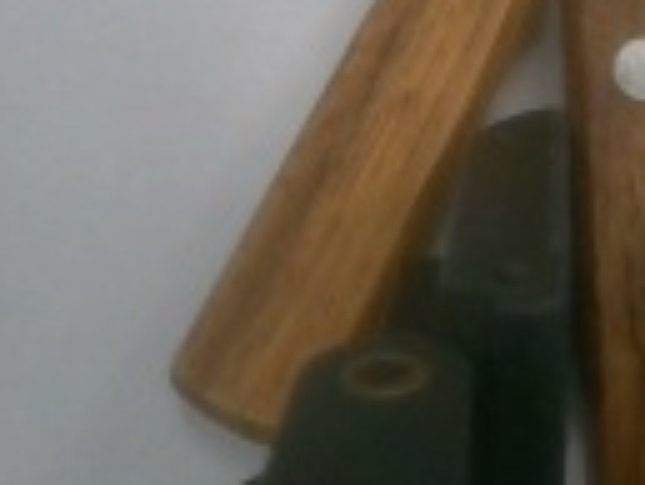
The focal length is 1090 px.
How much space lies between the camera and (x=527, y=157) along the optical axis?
91mm

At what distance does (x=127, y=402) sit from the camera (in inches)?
4.62

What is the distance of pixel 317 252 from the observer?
0.105 meters

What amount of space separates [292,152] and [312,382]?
0.042 m

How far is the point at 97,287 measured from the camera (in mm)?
120

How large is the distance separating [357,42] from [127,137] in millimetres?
28

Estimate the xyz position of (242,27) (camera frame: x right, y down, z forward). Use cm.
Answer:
(-0.8, -2.4, 12.2)

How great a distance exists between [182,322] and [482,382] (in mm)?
52

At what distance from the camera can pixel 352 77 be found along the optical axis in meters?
0.108

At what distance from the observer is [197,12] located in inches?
4.85

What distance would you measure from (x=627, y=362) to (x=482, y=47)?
3.9 centimetres

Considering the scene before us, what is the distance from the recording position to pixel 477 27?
106 mm

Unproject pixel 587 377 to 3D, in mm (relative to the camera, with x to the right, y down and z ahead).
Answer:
(20, 10, 83)

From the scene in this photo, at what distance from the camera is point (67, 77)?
4.91 inches

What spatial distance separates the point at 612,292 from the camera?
8.1 cm

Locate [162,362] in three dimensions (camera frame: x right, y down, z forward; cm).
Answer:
(-1.5, 1.2, 11.7)
